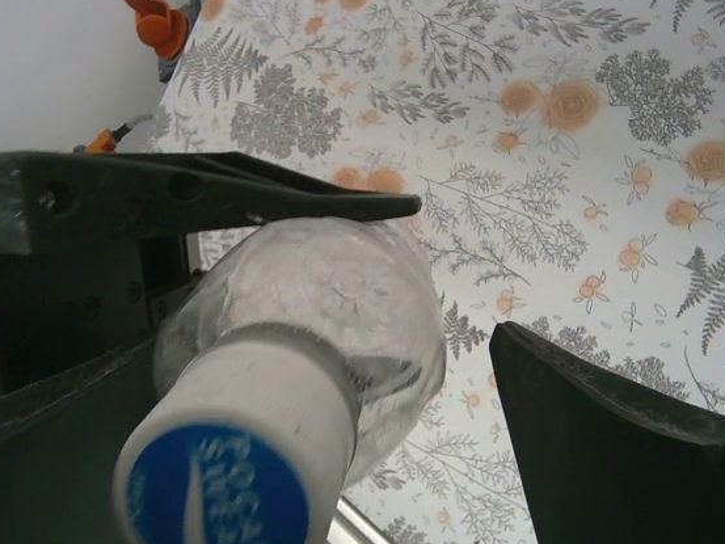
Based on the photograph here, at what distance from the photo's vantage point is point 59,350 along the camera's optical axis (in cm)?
12.9

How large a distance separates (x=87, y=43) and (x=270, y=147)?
29.5 centimetres

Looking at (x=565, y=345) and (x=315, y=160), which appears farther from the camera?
(x=315, y=160)

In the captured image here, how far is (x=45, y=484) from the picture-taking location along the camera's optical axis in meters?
0.076

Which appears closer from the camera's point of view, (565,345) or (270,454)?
(270,454)

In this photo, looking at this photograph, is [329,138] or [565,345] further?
[329,138]

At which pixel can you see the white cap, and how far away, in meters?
(234, 473), 0.062 meters

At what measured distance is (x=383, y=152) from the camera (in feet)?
1.588

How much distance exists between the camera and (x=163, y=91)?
73.2 centimetres

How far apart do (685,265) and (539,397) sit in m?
0.303

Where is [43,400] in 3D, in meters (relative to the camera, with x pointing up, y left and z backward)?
(-0.021, 0.053, -0.084)

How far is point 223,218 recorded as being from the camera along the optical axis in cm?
14.2

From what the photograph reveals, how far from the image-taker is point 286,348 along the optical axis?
82 mm

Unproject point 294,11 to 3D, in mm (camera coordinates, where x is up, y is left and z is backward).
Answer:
(292, 76, -566)

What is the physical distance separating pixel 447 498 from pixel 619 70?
1.171 ft

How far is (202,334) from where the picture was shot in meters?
0.116

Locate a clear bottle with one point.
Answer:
(332, 289)

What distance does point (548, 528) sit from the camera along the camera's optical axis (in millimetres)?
109

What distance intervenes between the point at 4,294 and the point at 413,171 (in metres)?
0.386
